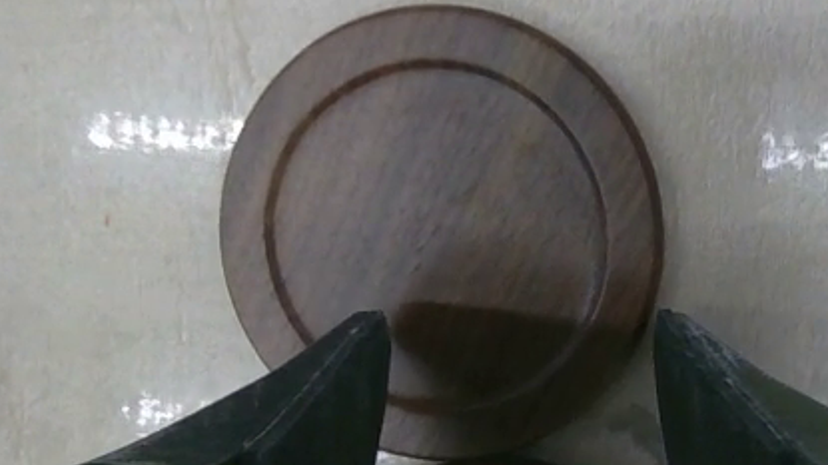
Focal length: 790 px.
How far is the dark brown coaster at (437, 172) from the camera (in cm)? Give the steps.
True span ~ 8.9 cm
Edges: (262, 96), (626, 355)
Span in the image = sqrt((626 - 262)**2 + (355 - 96)**2) = 447 px
Depth = focal length * true span / span in the image = 790 * 8.9 / 447 = 15.7 cm
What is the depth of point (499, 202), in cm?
15.3
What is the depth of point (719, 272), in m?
0.151
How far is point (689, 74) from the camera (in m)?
0.148
